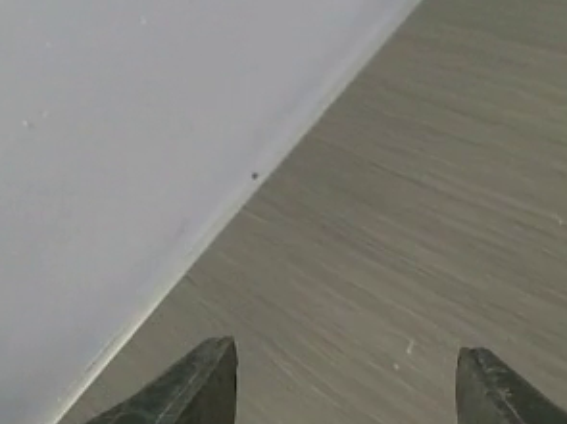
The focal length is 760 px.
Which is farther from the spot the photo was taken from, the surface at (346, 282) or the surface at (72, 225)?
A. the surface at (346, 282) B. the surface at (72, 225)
B. the surface at (72, 225)
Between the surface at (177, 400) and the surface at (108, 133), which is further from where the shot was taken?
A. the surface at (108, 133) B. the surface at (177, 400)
A. the surface at (108, 133)
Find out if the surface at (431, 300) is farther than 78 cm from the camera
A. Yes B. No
B. No
